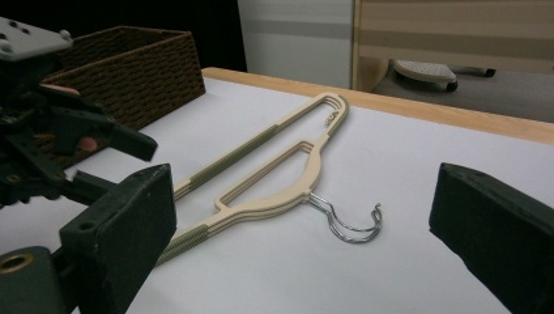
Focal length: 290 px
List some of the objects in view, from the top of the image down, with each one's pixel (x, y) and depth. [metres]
- brown wicker basket: [139, 75], 0.464 m
- beige clothes hanger: [301, 191], 0.315 m

